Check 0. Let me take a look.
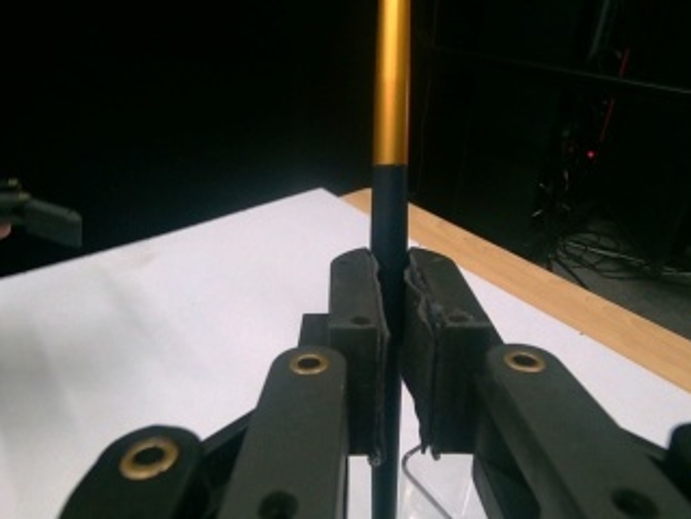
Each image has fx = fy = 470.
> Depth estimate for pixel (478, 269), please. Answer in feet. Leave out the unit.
1.8
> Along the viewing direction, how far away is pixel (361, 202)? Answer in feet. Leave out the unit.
2.3
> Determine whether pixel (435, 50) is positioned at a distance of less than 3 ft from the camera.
Nope
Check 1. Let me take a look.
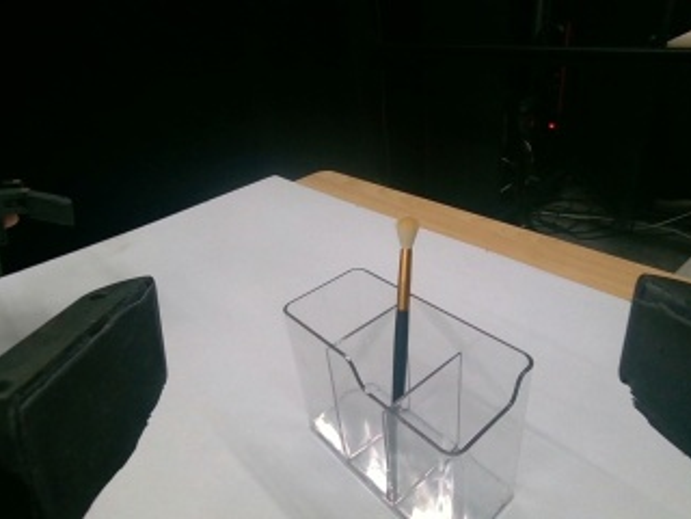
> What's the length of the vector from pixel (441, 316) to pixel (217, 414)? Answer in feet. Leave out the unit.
0.6
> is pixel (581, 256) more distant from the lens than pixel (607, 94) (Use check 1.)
Nope
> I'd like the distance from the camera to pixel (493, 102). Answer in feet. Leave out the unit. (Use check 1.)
5.2
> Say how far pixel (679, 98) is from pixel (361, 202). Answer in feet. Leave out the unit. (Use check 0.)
2.3
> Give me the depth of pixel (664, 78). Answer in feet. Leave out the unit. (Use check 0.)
5.1
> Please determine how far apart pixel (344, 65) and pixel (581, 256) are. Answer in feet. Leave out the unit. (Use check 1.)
3.8
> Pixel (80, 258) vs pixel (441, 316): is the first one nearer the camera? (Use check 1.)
Nope
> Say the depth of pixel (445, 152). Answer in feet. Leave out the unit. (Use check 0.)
5.3
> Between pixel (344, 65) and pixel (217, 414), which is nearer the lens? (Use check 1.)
pixel (217, 414)
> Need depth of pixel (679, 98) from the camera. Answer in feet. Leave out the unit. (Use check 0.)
3.0
